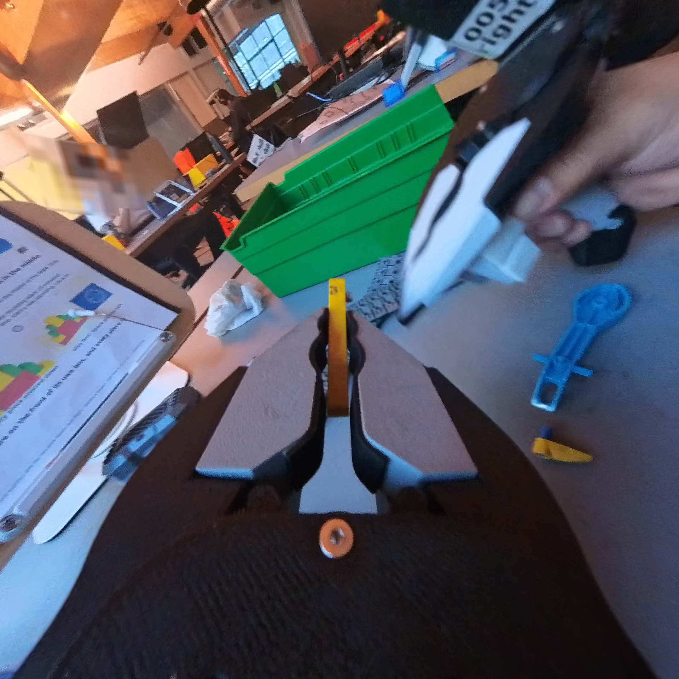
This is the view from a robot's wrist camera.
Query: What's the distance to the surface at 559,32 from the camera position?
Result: 12.6 centimeters
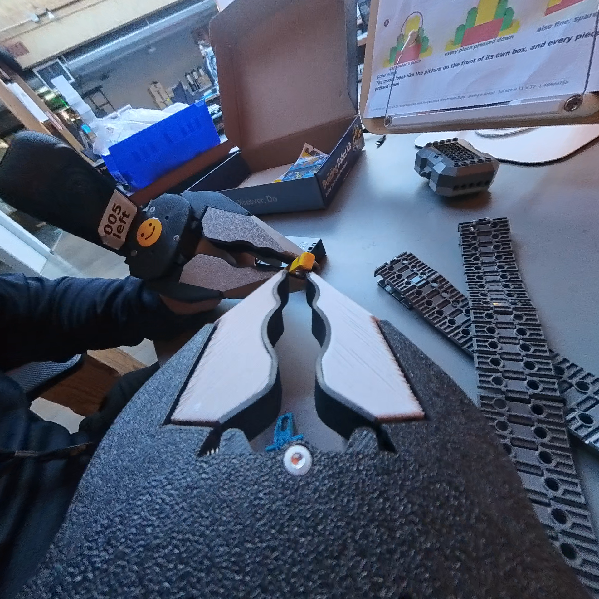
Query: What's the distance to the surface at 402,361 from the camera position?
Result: 8.0 centimeters
